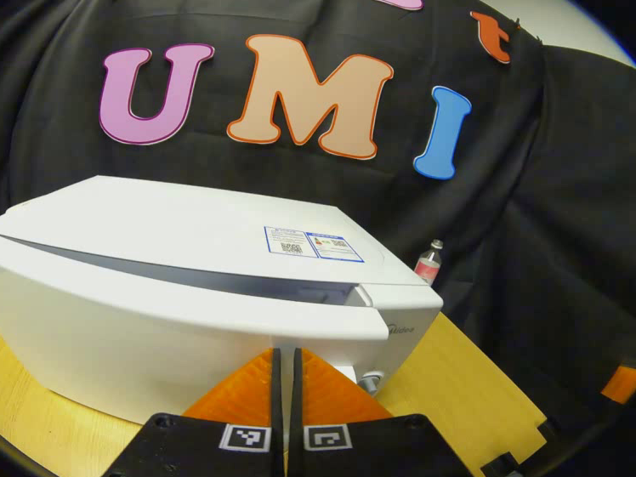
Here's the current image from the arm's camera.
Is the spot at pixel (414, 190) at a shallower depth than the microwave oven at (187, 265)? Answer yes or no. no
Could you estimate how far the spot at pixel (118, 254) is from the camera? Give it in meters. Around 0.140 m.
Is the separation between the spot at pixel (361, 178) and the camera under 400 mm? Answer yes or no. no
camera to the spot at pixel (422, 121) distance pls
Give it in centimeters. Somewhere near 59.0 cm.
